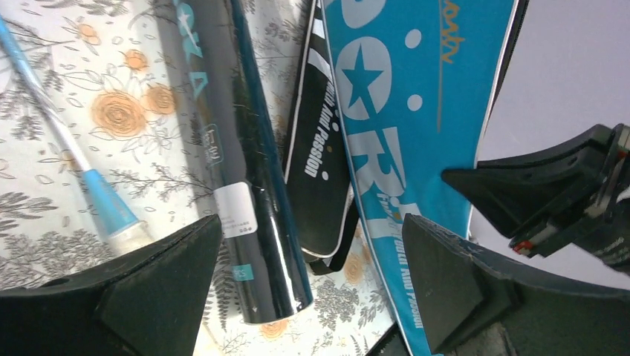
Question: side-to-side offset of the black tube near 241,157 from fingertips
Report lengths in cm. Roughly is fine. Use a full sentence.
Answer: The side offset from the fingertips to the black tube near 241,157 works out to 6 cm left.

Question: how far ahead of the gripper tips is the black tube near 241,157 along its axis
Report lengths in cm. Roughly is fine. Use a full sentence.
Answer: The forward offset of the black tube near 241,157 from the gripper's fingertips along the approach axis is 11 cm.

